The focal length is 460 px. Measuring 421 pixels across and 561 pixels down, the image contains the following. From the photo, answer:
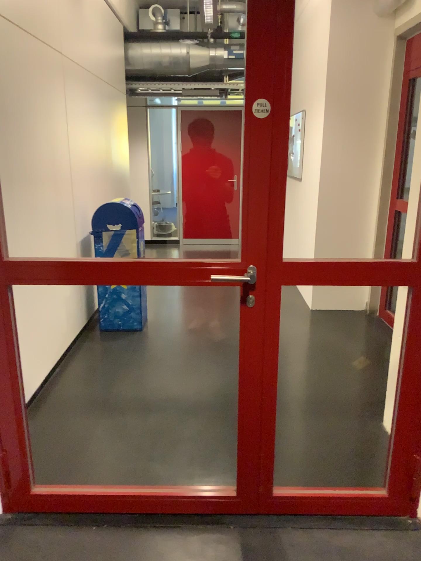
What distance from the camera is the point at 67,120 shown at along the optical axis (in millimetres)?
3426

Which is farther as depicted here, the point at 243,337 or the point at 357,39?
the point at 357,39

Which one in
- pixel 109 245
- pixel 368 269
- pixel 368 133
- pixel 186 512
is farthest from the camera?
pixel 368 133

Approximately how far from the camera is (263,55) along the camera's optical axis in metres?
1.50

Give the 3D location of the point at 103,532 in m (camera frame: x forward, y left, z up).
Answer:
(1.86, 0.43, -1.02)

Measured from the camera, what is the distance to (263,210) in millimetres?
1616

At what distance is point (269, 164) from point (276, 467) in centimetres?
146

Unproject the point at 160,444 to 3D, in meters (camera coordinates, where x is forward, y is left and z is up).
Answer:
(2.43, 0.27, -0.87)

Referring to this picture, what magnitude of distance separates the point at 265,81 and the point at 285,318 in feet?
9.57

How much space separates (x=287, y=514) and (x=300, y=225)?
2822mm

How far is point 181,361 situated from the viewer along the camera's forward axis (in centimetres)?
343

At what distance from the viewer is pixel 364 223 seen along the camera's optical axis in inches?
171

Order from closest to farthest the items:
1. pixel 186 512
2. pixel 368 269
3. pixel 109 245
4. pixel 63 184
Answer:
pixel 368 269, pixel 186 512, pixel 63 184, pixel 109 245

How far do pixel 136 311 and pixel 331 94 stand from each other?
2.53 metres

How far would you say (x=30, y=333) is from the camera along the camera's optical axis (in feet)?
9.36

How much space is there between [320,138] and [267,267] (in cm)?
282

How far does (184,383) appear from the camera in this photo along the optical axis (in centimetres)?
310

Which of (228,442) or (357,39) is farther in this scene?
(357,39)

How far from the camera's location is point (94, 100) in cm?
421

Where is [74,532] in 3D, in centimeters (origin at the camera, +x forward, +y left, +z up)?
(186, 55, -102)

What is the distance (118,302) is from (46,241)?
1.10 metres

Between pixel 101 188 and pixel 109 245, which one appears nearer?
pixel 109 245

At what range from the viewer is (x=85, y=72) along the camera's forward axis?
12.9 feet
